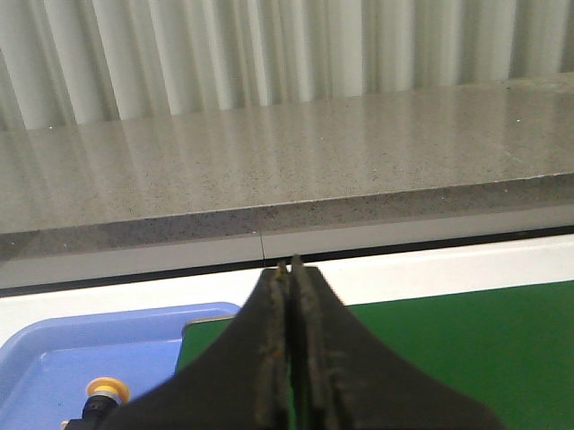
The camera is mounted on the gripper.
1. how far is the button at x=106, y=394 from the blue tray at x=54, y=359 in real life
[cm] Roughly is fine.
13 centimeters
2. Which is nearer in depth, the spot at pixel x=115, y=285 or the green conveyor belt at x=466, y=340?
The green conveyor belt at x=466, y=340
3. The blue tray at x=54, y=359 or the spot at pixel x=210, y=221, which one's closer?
The blue tray at x=54, y=359
